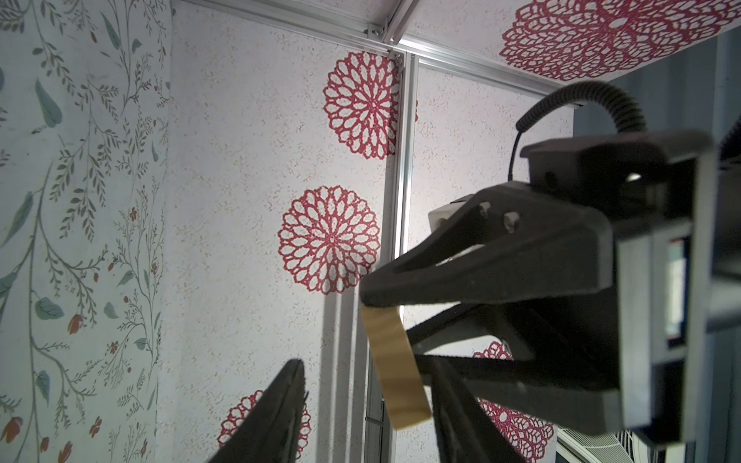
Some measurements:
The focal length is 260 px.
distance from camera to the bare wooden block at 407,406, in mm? That's 86 millimetres.
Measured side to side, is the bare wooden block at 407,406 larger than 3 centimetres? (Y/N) N.
